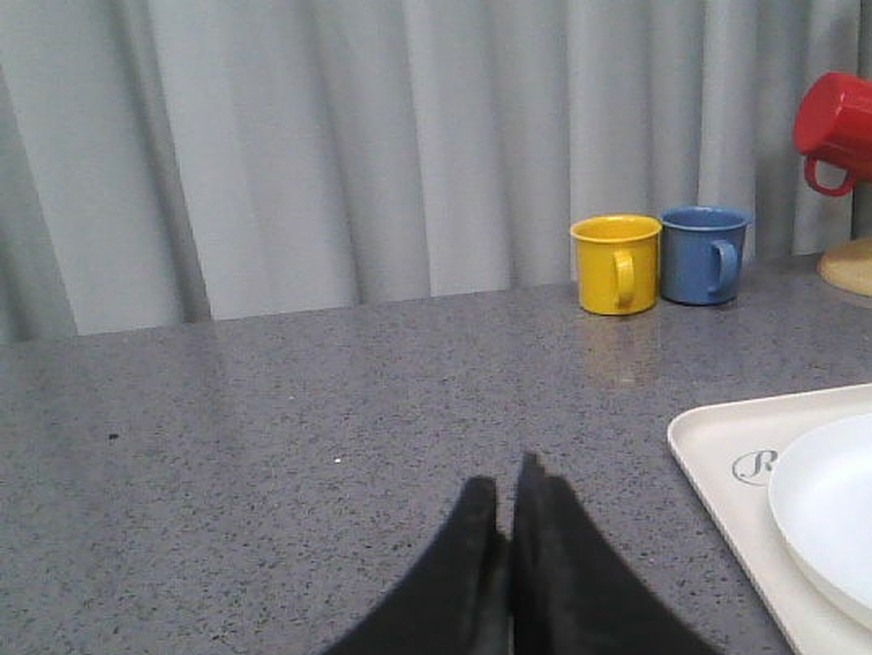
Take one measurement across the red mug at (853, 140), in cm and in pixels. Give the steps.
Real span ≈ 9.2 cm
Edge pixels: (839, 196), (868, 81)
Span in pixels = √((868 − 839)² + (196 − 81)²) = 119 px
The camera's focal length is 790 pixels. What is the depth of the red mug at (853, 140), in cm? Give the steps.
Depth = focal length × real span / span in pixels = 790 × 9.2 / 119 = 61.1 cm
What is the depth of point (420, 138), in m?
0.696
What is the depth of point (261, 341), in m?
0.674
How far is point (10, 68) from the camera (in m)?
0.623
